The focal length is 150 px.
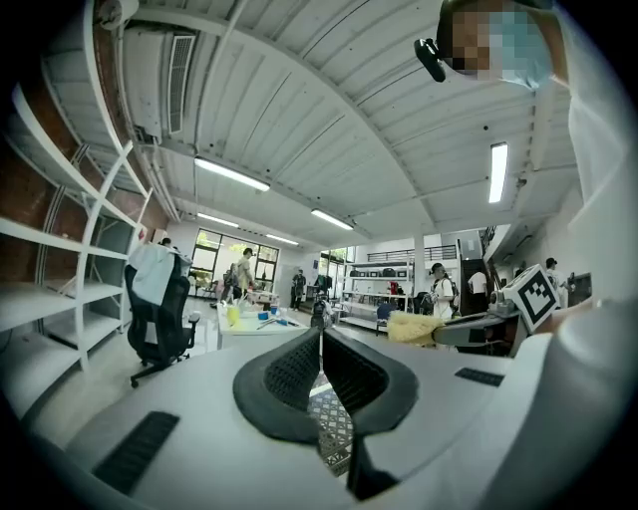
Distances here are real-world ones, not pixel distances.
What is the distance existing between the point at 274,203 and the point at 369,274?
3110 mm

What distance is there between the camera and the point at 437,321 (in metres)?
0.18

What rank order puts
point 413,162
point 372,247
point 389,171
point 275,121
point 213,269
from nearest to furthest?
point 275,121, point 413,162, point 389,171, point 213,269, point 372,247

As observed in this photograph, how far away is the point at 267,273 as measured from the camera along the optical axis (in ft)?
17.72

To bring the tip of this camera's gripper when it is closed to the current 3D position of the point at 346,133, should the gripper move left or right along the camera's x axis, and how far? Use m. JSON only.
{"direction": "right", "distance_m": 0.333}

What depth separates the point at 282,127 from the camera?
5.084 ft

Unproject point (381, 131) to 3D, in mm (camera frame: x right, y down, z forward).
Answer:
(747, -1460, 1432)

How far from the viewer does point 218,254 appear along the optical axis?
4689 mm

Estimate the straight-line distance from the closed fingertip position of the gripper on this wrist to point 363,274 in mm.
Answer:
4308

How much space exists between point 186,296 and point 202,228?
490.9cm

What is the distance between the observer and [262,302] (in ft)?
4.54

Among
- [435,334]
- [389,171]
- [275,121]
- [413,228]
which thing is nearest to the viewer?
[435,334]

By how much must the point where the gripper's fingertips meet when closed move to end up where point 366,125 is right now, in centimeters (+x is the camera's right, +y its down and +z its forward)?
(47.6, -136.8, 110.8)

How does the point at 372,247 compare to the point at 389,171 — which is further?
the point at 372,247

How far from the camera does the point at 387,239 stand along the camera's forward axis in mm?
4279

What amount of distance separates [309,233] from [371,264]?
226.9cm

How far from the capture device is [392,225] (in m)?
3.84

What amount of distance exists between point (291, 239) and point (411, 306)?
4.11 m

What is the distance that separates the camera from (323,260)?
5.33 metres

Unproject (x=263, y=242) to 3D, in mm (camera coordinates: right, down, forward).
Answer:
(-2119, -421, 5557)

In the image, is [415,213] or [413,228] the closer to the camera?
[415,213]

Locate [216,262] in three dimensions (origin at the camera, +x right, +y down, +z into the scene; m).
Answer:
(-3.549, 0.315, 4.639)

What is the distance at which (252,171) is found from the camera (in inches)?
93.65

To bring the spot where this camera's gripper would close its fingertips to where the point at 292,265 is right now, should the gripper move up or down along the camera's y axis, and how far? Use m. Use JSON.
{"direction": "down", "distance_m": 0.382}

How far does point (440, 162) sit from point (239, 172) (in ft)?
9.59

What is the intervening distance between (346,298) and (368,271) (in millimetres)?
1189

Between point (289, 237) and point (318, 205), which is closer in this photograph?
point (318, 205)
